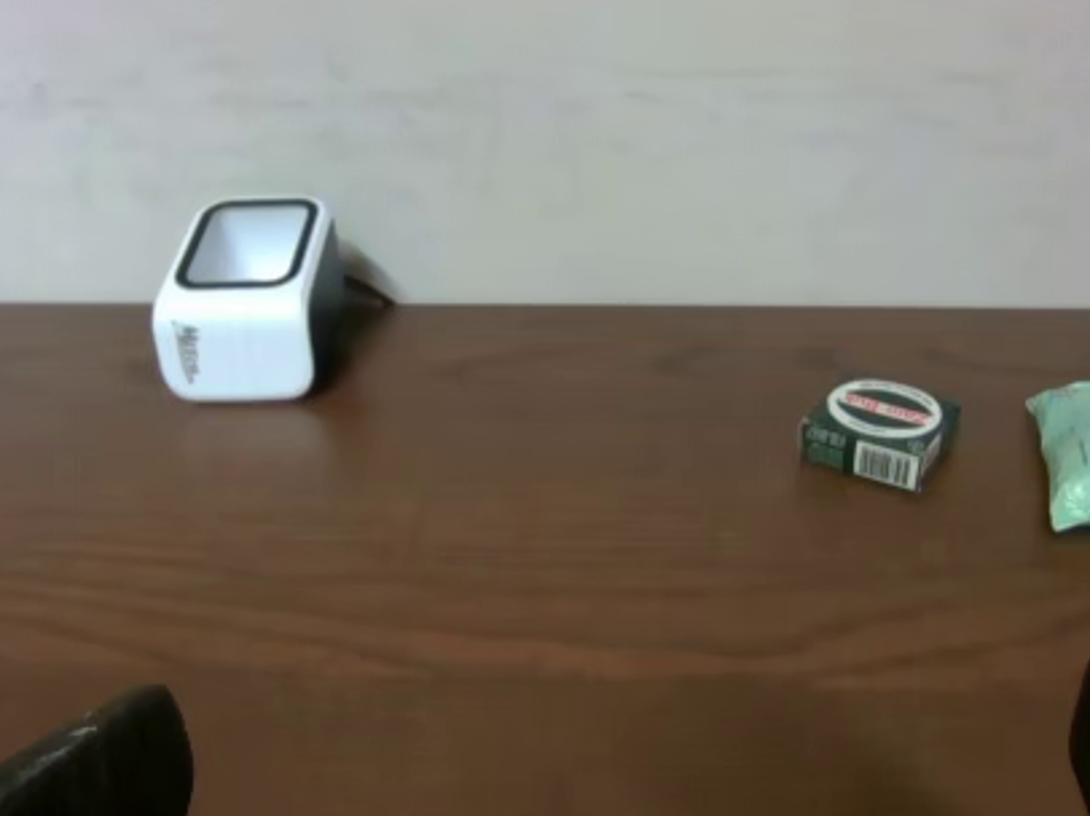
**Question:** Tapping the small dark green box near (x=876, y=433) on its right edge sends it which way, toward the centre or away from the centre of the image?
A: toward the centre
B: away from the centre
**Answer:** A

**Question:** If the robot shifts sideways to the camera's right, does it go toward or away from the small dark green box near (x=876, y=433)?
A: away from
B: toward
**Answer:** B

